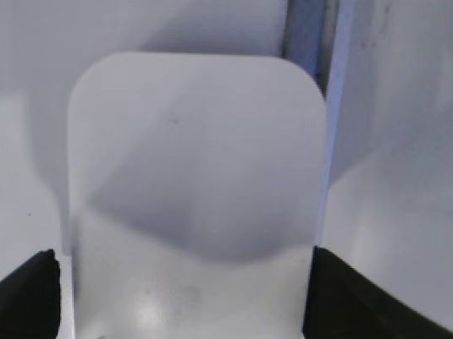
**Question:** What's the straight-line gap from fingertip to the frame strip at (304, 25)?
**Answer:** 3in

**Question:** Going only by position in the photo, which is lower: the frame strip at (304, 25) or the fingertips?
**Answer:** the fingertips

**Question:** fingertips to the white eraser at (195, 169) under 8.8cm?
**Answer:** yep

